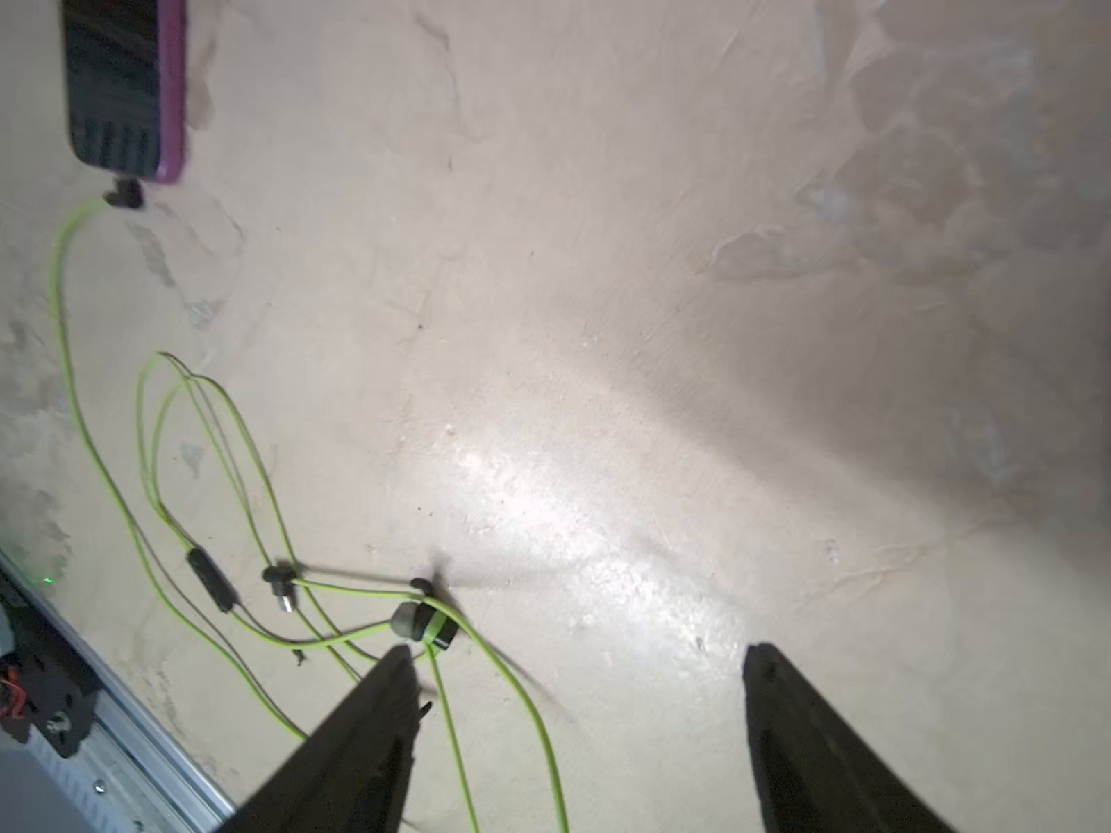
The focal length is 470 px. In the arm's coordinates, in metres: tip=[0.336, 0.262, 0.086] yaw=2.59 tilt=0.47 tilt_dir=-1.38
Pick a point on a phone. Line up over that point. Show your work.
Phone: pixel (124, 39)
Where the gripper would land: (652, 543)
Error right in the image: about -0.233 m
Error up in the image: about 0.188 m
Image right, in the arm's axes = (cos(yaw), sin(yaw)) = (cos(2.59), sin(2.59)) = (-0.852, 0.524)
Image up, in the arm's axes = (-sin(yaw), cos(yaw)) = (-0.524, -0.852)
Move = error right * image right + error up * image up = -0.233 * (-0.852, 0.524) + 0.188 * (-0.524, -0.852) = (0.100, -0.282) m
Target = tip + move = (0.336, 0.262) + (0.100, -0.282) = (0.436, -0.020) m
Distance to move = sqrt(0.100^2 + (-0.282)^2) = 0.299 m
Lined up already (within 0.02 m)? 0.299 >= 0.02, so no
